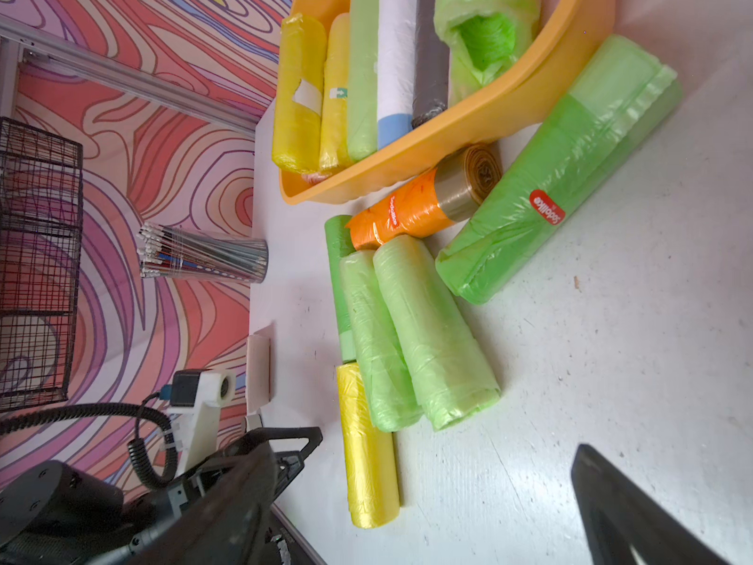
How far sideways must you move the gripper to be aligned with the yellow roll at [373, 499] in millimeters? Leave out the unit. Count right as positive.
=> -44
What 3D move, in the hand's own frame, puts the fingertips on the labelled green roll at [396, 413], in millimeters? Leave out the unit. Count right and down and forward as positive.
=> (-23, 110, 118)
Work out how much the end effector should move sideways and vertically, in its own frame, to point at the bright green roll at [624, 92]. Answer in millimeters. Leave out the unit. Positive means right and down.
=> (91, -95)
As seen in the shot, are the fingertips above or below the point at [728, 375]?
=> below
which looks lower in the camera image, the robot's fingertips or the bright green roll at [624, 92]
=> the robot's fingertips
